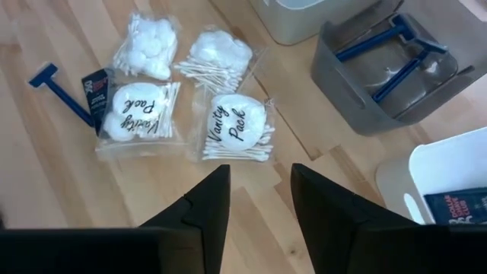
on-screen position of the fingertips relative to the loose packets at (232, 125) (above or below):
below
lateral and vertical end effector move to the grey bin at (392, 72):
right 7.5 inches and up 0.7 inches
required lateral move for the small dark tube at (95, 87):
left
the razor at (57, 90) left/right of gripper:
left
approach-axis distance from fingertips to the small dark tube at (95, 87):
9.2 inches
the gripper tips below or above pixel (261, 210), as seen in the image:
above
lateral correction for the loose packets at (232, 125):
left
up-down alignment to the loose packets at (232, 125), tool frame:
down 1.5 inches
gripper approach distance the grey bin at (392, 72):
9.6 inches
